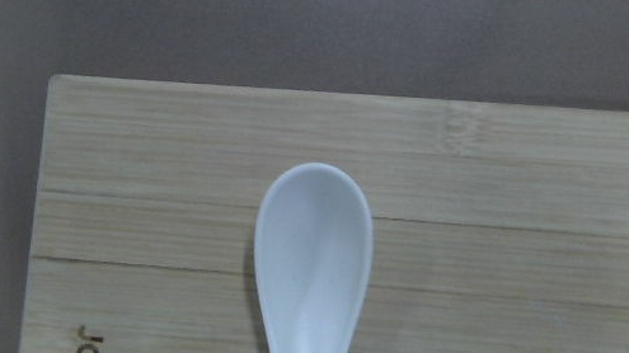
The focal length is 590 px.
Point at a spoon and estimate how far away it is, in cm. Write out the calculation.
Pixel: (314, 224)
Opposite edges: (262, 312), (358, 312)
Apparent size = 358 - 262 = 96 px
Real size: about 3.0 cm
Depth = focal length * real size / apparent size = 590 * 3.0 / 96 = 18.4 cm
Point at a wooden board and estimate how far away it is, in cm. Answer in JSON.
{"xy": [508, 342], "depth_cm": 19.6}
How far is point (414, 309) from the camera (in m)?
0.198
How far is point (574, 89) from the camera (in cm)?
21.1
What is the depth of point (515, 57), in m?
0.213
